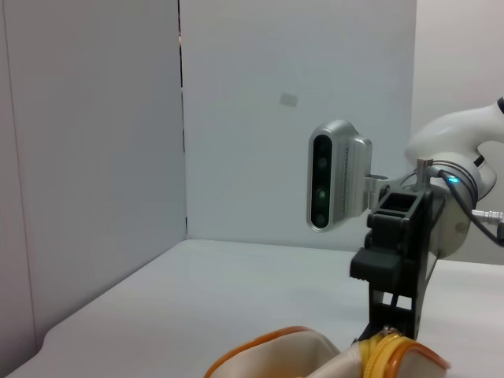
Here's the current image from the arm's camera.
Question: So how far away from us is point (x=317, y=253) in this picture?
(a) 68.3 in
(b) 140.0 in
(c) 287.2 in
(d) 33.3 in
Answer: d

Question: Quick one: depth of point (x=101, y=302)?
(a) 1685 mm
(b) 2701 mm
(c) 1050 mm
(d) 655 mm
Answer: d

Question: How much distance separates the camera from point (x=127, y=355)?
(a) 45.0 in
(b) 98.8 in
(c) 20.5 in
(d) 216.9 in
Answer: c

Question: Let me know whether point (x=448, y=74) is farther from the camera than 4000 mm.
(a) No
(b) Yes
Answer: a

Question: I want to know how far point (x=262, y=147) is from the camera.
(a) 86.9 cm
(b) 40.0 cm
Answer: a

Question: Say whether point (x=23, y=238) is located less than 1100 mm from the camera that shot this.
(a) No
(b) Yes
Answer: b

